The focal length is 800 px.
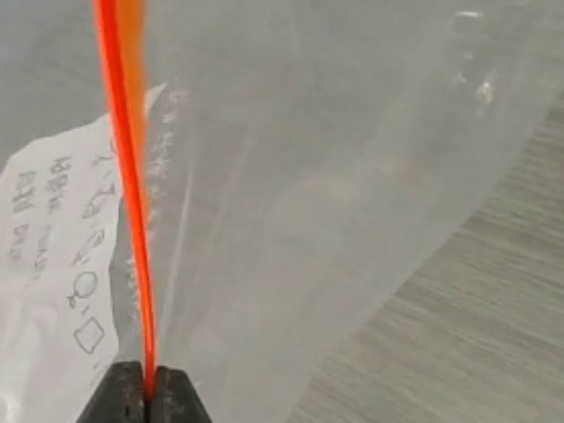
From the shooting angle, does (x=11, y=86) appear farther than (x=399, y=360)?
Yes

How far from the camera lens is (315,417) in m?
0.410

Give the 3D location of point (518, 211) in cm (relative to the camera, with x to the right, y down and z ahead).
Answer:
(9.2, 0.1, 33.6)

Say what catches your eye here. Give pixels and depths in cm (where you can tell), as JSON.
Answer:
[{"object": "bag", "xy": [389, 64], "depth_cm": 38.0}, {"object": "orange-red zipper", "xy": [133, 103]}, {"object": "strip", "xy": [142, 272]}]

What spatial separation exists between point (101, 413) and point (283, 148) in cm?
32.0

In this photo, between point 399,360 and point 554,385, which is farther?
point 399,360

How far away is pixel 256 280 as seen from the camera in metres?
0.436

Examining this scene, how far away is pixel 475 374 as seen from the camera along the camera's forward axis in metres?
0.349

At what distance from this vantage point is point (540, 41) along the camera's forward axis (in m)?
0.328

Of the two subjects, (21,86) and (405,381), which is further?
(21,86)

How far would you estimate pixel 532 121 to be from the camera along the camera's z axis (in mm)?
331

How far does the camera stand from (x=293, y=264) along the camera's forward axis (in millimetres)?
418

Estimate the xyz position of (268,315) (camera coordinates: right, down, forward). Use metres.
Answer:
(-0.008, 0.056, 0.431)

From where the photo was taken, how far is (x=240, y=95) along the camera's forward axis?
439 mm

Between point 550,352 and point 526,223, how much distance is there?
52mm

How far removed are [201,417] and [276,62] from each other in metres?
0.330

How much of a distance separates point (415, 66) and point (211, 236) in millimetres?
149

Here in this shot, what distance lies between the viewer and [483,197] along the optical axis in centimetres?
34.5
